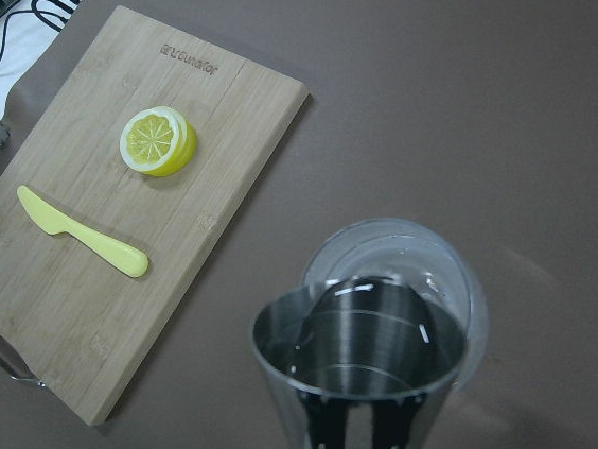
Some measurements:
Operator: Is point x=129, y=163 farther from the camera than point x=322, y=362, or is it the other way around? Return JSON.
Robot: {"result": "point x=129, y=163"}
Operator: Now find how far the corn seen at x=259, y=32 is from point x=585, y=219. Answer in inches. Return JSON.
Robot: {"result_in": null}
